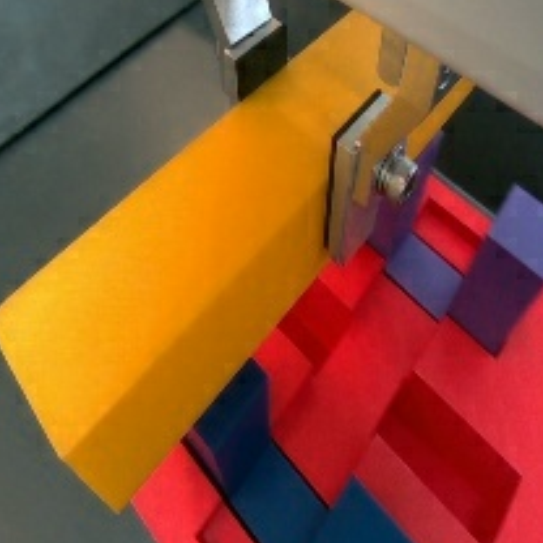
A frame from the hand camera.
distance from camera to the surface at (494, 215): 322mm.
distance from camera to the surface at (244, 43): 128mm.
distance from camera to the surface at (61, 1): 378mm.
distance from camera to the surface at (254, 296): 112mm.
